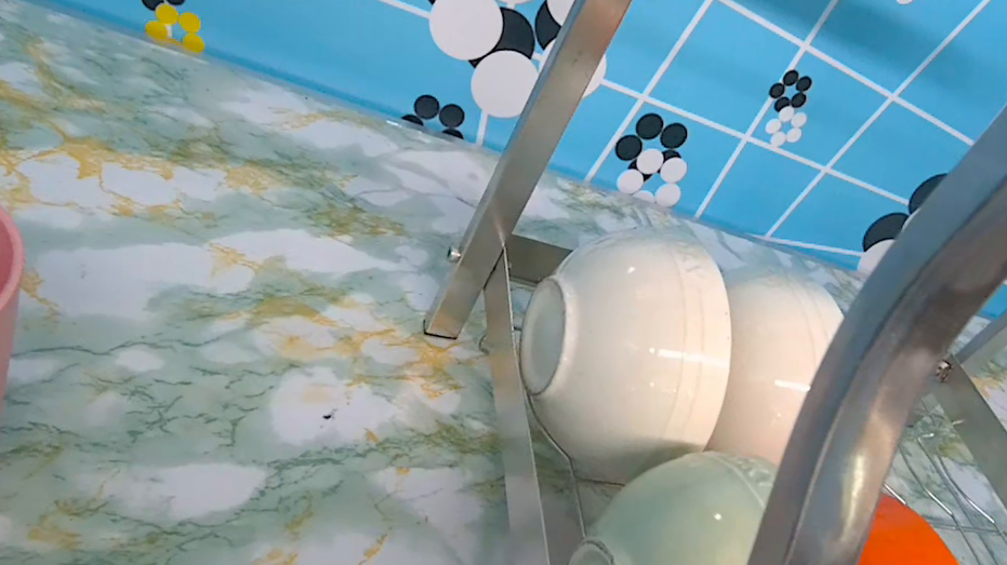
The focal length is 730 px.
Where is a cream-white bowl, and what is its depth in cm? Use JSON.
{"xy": [626, 325], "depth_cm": 31.1}
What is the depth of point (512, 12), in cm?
57.3
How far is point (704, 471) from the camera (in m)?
0.263
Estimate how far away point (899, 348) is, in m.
0.136
